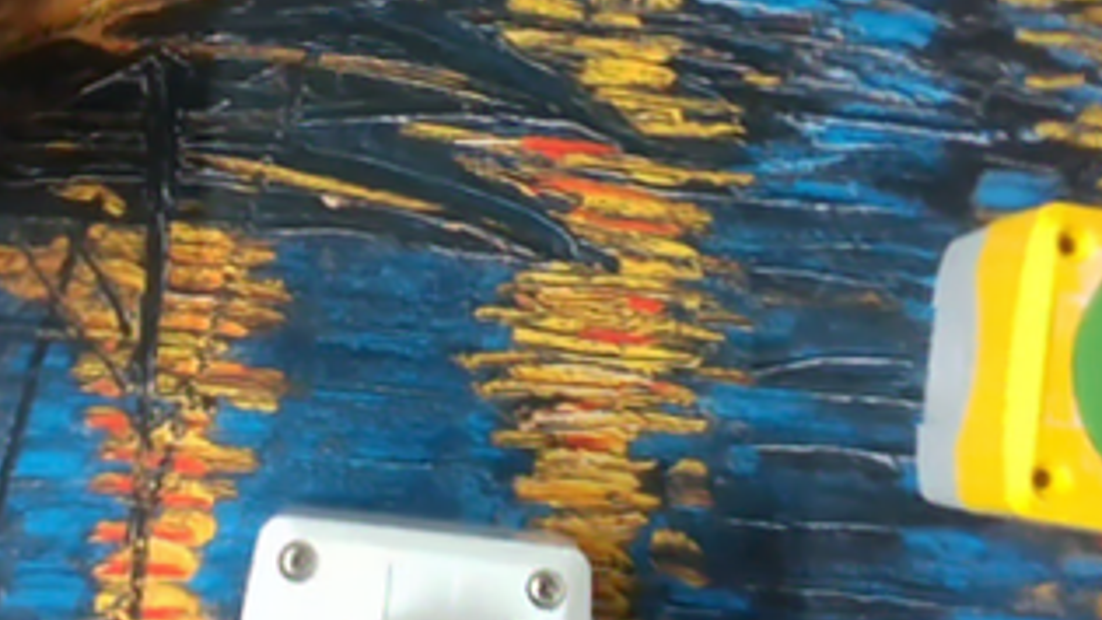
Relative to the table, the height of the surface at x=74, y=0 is 0 mm.
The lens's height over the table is 410 mm.
